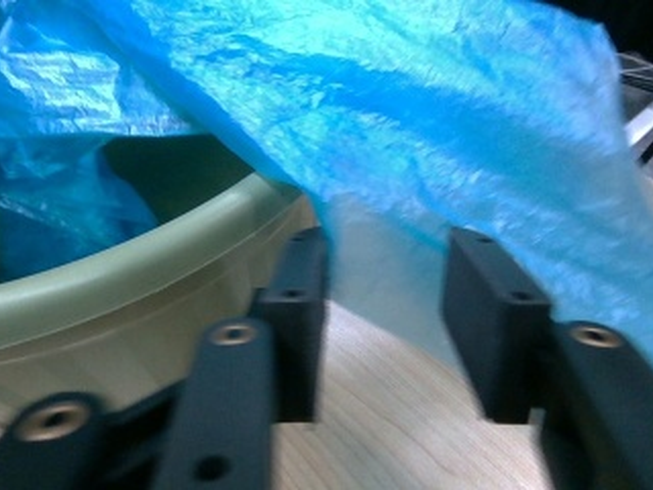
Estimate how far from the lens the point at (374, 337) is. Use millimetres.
about 298mm
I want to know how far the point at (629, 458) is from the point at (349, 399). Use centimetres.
about 23.5cm
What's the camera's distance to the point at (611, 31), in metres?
about 1.798m
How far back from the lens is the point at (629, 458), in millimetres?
about 48mm
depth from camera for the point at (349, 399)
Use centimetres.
about 27.1cm
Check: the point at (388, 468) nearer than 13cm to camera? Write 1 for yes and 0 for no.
0
